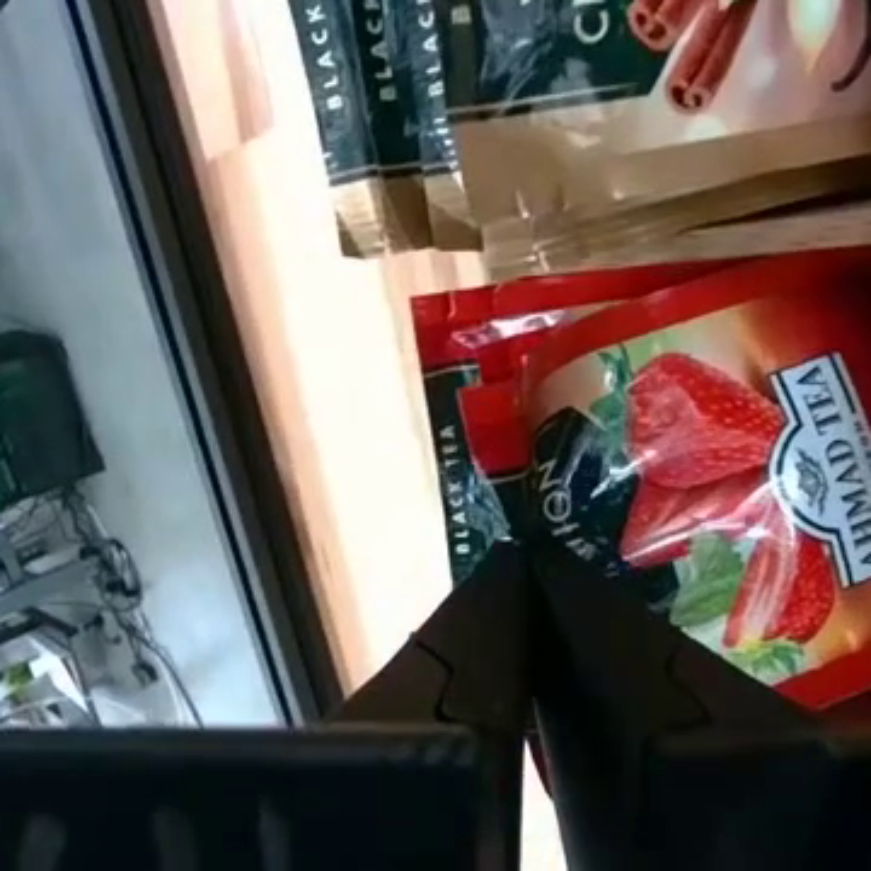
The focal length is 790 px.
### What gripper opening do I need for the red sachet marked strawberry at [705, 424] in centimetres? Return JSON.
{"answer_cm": 2.1}

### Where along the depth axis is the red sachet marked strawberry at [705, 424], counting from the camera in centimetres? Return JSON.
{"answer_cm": 10.8}

